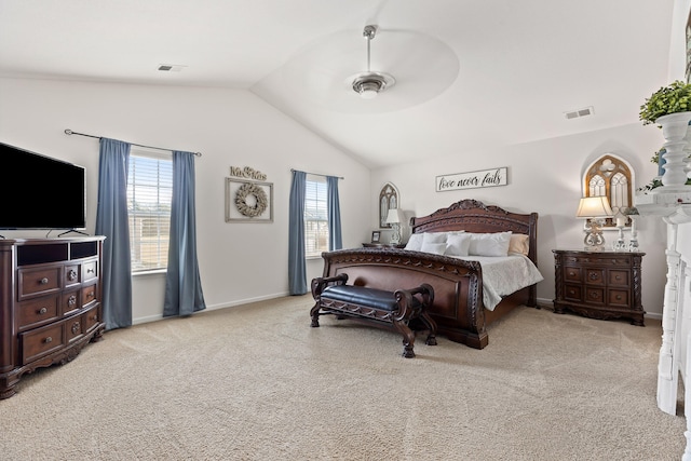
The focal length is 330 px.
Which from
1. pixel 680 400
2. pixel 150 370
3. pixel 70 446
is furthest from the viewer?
pixel 150 370

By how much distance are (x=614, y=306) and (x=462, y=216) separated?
2.28 meters

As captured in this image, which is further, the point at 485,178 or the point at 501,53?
the point at 485,178

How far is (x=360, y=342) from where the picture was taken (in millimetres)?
3184

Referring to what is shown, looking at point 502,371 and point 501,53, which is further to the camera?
point 501,53

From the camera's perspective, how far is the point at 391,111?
477 cm

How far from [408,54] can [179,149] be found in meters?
3.08

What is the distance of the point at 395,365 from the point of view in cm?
265

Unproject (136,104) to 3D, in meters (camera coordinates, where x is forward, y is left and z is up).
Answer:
(3.92, 2.50, 1.51)

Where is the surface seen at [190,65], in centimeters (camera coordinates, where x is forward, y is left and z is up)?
(362, 171, 182)

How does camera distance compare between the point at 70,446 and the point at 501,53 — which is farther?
the point at 501,53

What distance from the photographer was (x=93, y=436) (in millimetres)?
1760

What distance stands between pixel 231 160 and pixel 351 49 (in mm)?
2305

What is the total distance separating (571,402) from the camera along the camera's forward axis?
207cm

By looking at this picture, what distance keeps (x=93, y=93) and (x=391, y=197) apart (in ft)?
15.9

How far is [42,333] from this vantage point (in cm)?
247

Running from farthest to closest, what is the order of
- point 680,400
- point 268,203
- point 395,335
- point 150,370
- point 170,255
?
point 268,203
point 170,255
point 395,335
point 150,370
point 680,400

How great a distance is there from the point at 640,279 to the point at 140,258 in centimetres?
592

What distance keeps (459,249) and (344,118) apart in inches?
105

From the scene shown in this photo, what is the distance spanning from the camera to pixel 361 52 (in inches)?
144

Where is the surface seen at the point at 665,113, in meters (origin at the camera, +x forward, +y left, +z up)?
(1.46, -1.43, 0.52)

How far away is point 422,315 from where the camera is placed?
3.14 m

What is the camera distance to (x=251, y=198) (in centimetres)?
498
